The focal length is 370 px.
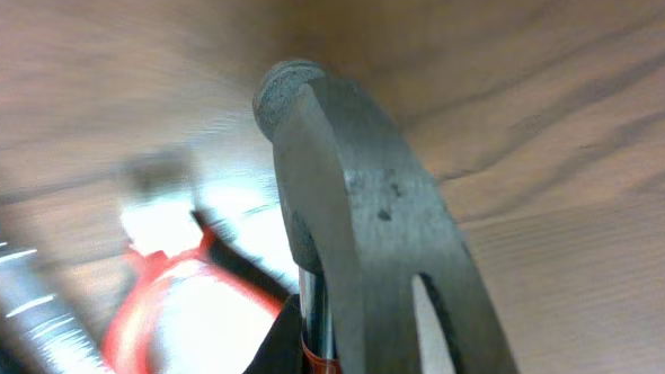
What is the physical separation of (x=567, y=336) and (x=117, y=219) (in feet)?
0.623

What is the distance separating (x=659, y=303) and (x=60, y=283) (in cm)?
24.4

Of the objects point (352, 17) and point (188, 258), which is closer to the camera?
point (352, 17)

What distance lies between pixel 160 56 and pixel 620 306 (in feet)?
0.656

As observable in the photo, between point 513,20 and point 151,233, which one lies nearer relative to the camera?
point 513,20

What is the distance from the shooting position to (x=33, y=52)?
108 millimetres

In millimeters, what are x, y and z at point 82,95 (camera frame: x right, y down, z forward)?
(-79, -29, 113)

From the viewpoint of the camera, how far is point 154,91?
0.114m

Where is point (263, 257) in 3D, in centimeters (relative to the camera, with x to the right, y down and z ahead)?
(-2.6, 2.7, 13.8)

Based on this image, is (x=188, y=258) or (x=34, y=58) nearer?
(x=34, y=58)

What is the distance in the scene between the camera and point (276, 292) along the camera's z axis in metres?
0.146

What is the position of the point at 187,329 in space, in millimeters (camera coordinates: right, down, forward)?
(-61, 60, 151)

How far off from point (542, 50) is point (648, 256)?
0.096 metres

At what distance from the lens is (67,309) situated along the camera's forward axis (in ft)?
0.471

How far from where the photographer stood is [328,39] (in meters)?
0.110

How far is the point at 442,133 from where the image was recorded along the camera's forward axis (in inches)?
4.84

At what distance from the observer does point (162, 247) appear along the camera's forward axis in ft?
0.443

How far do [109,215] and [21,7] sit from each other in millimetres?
68

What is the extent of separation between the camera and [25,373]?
155 millimetres

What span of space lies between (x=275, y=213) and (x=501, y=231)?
8.4 cm

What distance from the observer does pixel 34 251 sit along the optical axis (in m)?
0.133
